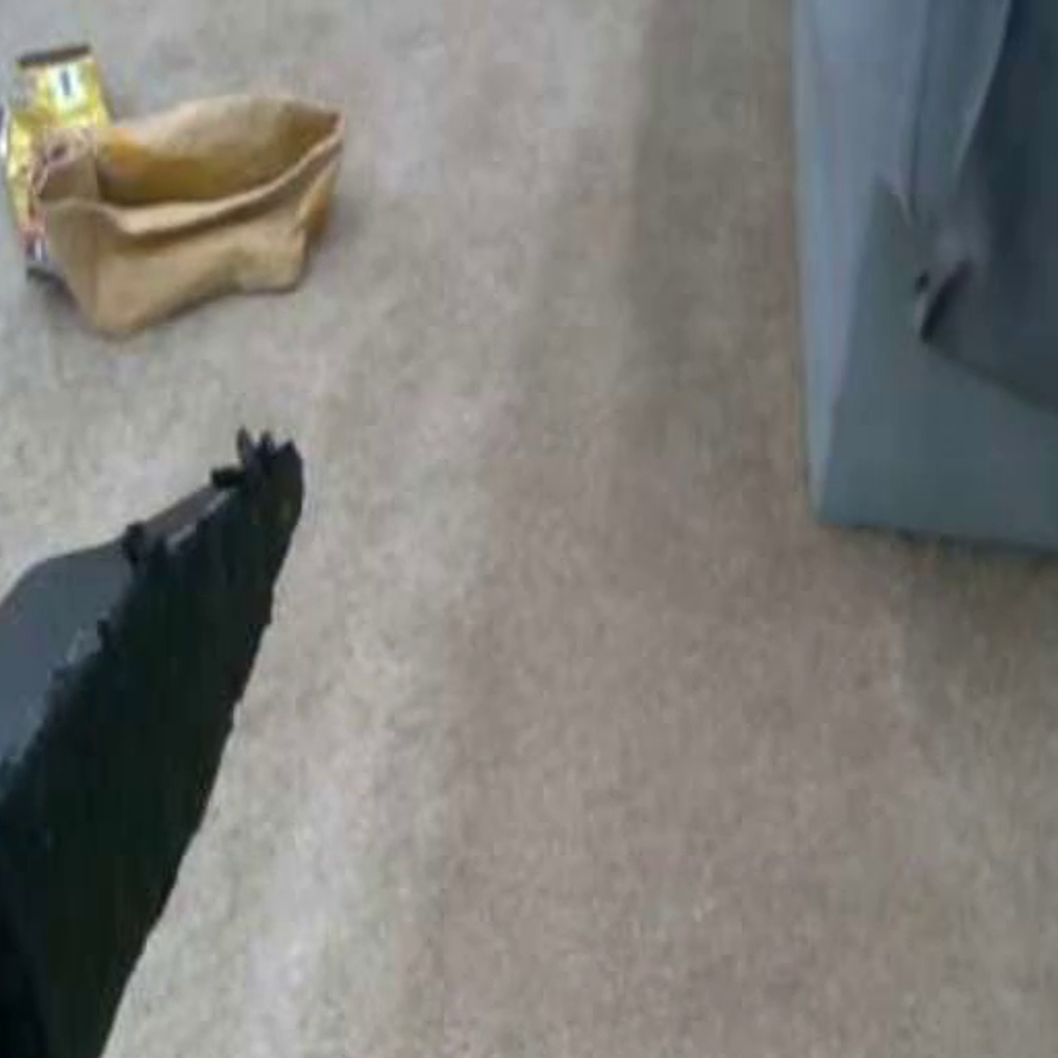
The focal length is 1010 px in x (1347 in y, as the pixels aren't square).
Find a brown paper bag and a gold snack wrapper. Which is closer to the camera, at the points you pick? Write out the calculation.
Brown paper bag: at (191, 203), depth ≈ 63.6 cm
Gold snack wrapper: at (54, 106), depth ≈ 71.8 cm
Depths: 63.6 < 71.8
Closer: brown paper bag
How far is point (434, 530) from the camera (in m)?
0.544
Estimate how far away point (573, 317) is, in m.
0.644
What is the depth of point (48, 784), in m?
0.071
